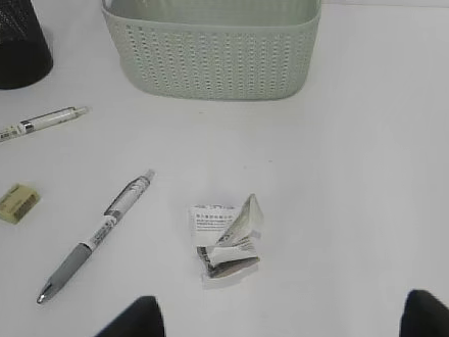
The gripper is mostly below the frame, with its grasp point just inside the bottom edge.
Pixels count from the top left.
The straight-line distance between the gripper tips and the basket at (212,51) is 40.3 cm.
